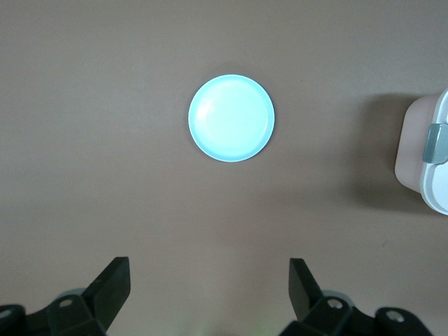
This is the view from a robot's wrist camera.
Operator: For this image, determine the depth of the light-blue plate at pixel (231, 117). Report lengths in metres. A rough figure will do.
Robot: Around 0.60 metres.
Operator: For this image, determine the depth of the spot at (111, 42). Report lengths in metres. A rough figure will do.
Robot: Around 0.59 metres.
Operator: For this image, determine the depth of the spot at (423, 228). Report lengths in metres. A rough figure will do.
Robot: Around 0.62 metres.
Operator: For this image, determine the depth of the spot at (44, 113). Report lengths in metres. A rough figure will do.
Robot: Around 0.62 metres.
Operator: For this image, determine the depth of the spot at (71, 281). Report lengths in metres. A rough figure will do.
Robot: Around 0.69 metres.
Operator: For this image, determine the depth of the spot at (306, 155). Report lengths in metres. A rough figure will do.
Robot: Around 0.61 metres.
